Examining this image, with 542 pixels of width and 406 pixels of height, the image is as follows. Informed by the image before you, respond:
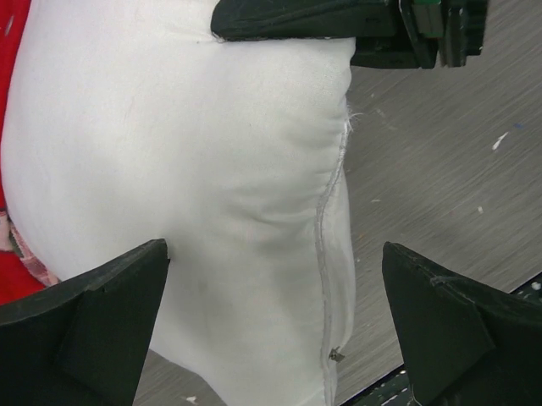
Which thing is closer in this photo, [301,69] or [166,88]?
[301,69]

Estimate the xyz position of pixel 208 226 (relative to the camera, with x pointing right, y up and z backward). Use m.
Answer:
(-0.026, -0.010, -0.153)

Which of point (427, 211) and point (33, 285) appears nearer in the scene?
point (33, 285)

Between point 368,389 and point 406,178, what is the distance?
0.26m

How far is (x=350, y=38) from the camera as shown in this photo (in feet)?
0.43

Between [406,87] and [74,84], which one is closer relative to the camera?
[74,84]

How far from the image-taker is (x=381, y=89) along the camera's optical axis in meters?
0.47

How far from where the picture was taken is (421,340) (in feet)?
0.35

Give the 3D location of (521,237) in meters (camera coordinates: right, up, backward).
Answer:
(0.297, -0.041, -0.423)

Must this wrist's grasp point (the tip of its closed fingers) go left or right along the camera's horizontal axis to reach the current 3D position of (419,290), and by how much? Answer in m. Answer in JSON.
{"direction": "right", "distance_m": 0.043}

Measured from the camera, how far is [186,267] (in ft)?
0.53

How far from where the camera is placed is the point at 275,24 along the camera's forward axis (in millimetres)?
135

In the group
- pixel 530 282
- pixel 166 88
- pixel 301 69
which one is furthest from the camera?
pixel 530 282

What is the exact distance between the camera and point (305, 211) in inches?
5.82

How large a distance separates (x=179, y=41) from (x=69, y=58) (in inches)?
2.39

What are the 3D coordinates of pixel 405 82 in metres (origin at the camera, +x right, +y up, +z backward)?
(0.172, 0.155, -0.463)

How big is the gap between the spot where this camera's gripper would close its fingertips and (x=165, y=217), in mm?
50

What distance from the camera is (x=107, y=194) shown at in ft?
0.56

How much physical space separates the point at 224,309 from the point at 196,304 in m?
0.01

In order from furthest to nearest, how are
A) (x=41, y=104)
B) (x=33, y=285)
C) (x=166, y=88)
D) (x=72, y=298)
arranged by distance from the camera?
(x=33, y=285), (x=41, y=104), (x=166, y=88), (x=72, y=298)

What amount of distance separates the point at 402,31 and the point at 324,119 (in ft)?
0.13

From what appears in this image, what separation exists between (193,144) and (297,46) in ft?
0.18

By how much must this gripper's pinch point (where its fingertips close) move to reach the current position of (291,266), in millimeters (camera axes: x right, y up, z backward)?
(7, -8, -5)

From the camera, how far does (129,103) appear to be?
165mm

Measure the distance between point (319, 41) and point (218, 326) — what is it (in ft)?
0.41

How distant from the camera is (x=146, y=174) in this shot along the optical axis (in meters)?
0.16

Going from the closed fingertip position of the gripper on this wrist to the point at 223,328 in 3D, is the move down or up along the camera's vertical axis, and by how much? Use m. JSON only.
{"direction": "down", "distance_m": 0.038}
